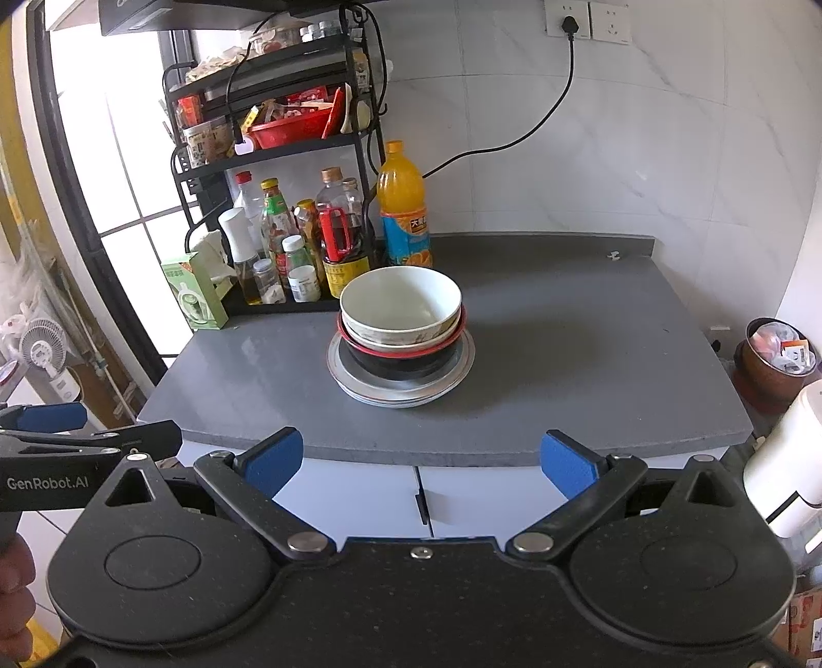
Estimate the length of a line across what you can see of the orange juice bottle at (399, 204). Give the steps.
True size ~ 7.0 cm
Edges: (380, 207), (424, 202)
Size in the image = sqrt((424 - 380)**2 + (207 - 202)**2) = 44 px
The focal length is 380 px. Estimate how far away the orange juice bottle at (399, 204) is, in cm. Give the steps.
Depth = focal length * true size / size in the image = 380 * 7.0 / 44 = 60.5 cm
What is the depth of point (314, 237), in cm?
63.2
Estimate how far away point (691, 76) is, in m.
0.459
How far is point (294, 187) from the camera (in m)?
0.691
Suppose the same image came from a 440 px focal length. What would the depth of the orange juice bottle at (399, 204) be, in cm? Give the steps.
Depth = focal length * true size / size in the image = 440 * 7.0 / 44 = 70.0 cm
